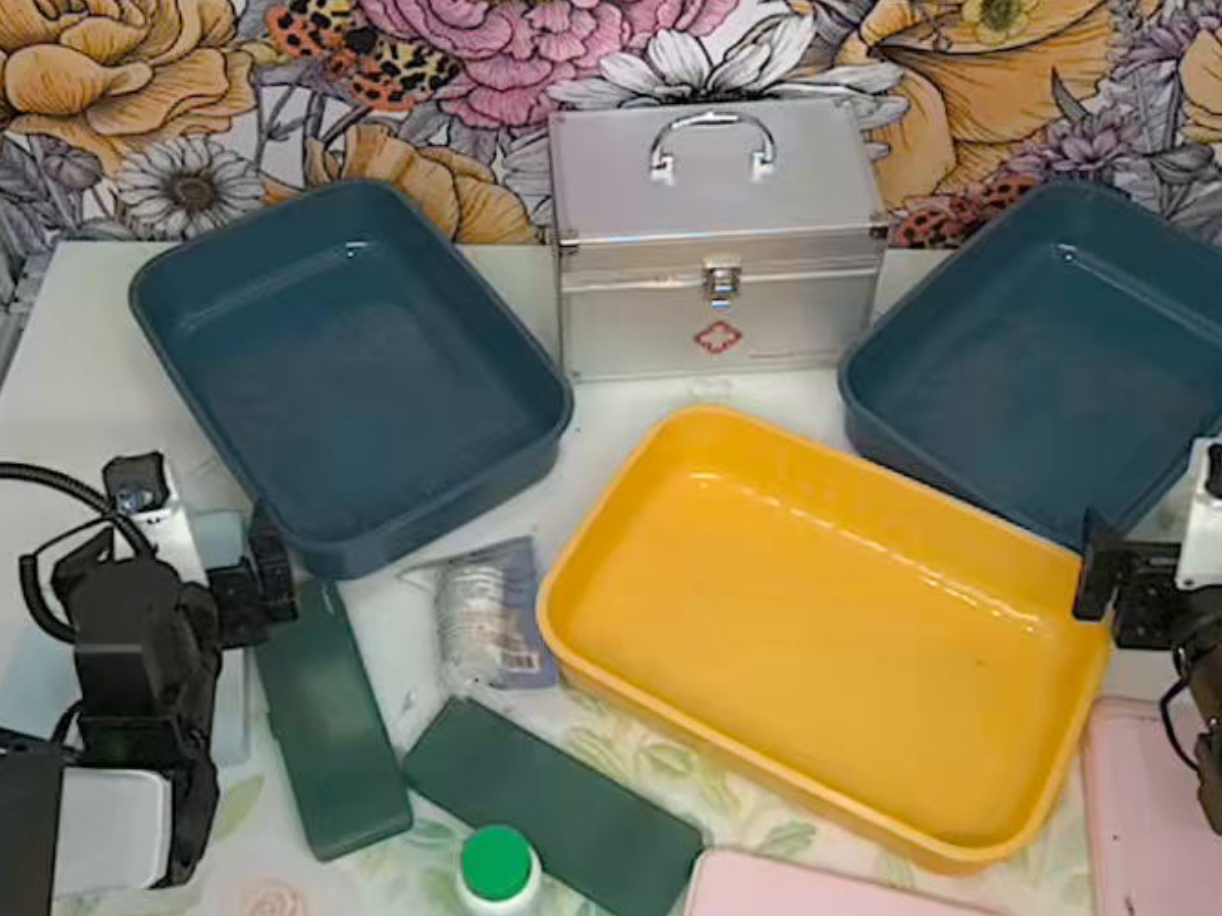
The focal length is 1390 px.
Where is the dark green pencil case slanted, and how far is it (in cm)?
(618, 852), 88.2 cm
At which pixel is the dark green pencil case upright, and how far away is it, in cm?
(347, 788), 91.4 cm
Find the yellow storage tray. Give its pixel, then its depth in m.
(717, 574), 1.027 m
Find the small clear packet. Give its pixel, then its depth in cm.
(495, 631), 96.5 cm
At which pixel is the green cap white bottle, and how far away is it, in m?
(499, 869), 0.792 m
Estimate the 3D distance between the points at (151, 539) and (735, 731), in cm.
38.7
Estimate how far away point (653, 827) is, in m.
0.896
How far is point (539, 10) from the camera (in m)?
1.085
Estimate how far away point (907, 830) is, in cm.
83.6
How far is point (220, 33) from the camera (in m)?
1.101
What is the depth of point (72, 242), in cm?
126.3
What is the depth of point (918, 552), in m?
1.032
